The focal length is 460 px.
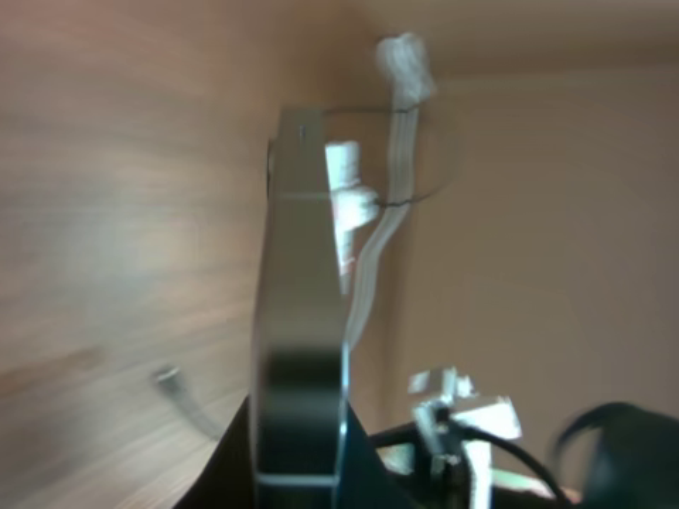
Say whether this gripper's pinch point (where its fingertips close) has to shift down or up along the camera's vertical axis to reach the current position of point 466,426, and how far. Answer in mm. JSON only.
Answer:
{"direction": "down", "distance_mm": 64}

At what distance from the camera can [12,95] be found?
0.24 metres

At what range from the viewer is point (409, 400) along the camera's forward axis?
100.4 cm

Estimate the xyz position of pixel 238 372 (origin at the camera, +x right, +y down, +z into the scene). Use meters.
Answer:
(-0.106, 0.123, 0.468)

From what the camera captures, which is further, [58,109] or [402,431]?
[402,431]

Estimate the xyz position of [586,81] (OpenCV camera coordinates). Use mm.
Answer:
(436, -308, 857)

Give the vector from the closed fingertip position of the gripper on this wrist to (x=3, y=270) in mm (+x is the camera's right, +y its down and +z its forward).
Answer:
(-183, -25, 150)

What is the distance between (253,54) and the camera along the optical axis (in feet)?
1.42

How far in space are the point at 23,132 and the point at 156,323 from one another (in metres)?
0.17

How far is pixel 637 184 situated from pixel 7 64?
35.71 inches

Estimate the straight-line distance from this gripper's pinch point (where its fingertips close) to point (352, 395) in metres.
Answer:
0.71

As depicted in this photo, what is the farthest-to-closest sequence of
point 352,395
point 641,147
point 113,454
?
point 641,147 > point 352,395 > point 113,454

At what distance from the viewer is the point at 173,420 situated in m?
0.39

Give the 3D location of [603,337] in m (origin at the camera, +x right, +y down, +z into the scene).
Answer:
(0.465, 0.147, 0.857)

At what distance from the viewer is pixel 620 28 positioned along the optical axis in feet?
2.28

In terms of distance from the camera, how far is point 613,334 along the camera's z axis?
33.43 inches

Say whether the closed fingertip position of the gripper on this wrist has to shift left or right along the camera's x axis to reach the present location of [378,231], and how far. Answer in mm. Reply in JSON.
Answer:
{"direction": "right", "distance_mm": 74}

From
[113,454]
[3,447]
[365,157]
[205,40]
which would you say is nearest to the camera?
[3,447]

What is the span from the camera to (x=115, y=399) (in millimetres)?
328

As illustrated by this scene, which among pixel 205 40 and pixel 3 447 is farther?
pixel 205 40

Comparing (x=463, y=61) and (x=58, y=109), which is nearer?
(x=58, y=109)

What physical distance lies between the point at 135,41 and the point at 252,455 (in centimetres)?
33.0

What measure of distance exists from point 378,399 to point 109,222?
0.70 metres

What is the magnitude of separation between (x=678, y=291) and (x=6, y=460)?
3.084ft

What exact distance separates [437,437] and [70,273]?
0.824 feet

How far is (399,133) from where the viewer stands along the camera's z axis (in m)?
0.83

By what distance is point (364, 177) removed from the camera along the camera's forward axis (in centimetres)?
71.2
